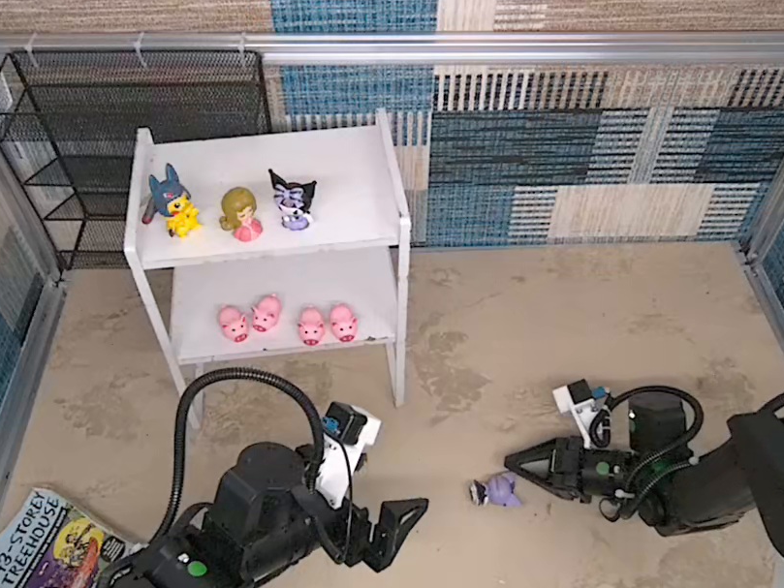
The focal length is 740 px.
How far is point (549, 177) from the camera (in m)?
1.169
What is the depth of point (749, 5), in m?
0.955
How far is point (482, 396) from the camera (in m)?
1.054
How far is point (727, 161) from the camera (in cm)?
114.5
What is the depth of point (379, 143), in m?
0.857
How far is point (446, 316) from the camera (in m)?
1.148
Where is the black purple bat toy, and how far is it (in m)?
(293, 199), 0.749 m
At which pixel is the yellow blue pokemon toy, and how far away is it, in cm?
(170, 201), 75.1 cm
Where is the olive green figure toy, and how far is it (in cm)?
(238, 218), 76.2 cm
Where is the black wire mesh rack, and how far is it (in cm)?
(78, 119), 105.8 cm
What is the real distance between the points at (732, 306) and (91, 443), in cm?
98.7
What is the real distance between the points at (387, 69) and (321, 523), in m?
0.639
